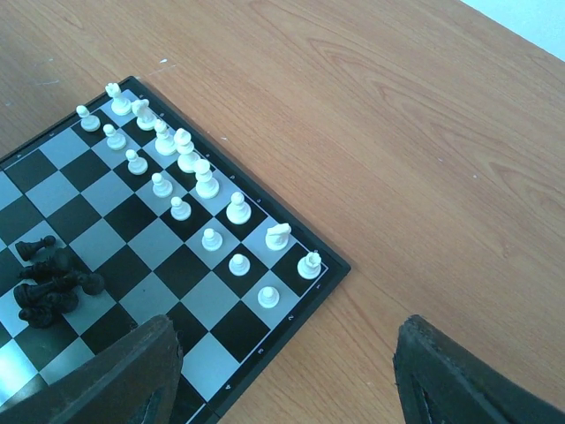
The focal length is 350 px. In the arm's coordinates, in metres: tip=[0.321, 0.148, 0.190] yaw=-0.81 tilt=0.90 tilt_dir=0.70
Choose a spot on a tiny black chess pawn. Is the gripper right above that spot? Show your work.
Tiny black chess pawn: at (26, 249)
Where the gripper would land: (269, 359)
Error right in the picture ≈ -0.181 m
Error up in the picture ≈ 0.068 m
Picture right, in the arm's axes = (cos(yaw), sin(yaw)) = (cos(-0.81), sin(-0.81)) = (0.689, -0.724)
Picture up, in the arm's axes = (-sin(yaw), cos(yaw)) = (0.724, 0.689)
Move = error right × picture right + error up × picture up = -0.181 × (0.689, -0.724) + 0.068 × (0.724, 0.689) = (-0.075, 0.178) m
New position = tip + move = (0.321, 0.148) + (-0.075, 0.178) = (0.246, 0.326) m
Distance to move = √((-0.075)² + 0.178²) = 0.193 m
Lined up (within 0.02 m)? 0.193 ≥ 0.02, so no
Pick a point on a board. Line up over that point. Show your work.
Board: at (69, 187)
Where the gripper would land: (269, 359)
Error right in the picture ≈ -0.171 m
Error up in the picture ≈ 0.127 m
Picture right, in the arm's axes = (cos(yaw), sin(yaw)) = (cos(-0.81), sin(-0.81)) = (0.689, -0.724)
Picture up, in the arm's axes = (-sin(yaw), cos(yaw)) = (0.724, 0.689)
Move = error right × picture right + error up × picture up = -0.171 × (0.689, -0.724) + 0.127 × (0.724, 0.689) = (-0.026, 0.211) m
New position = tip + move = (0.321, 0.148) + (-0.026, 0.211) = (0.295, 0.359) m
Distance to move = √((-0.026)² + 0.211²) = 0.213 m
Lined up to begin with (within 0.02 m)? 0.213 ≥ 0.02, so no
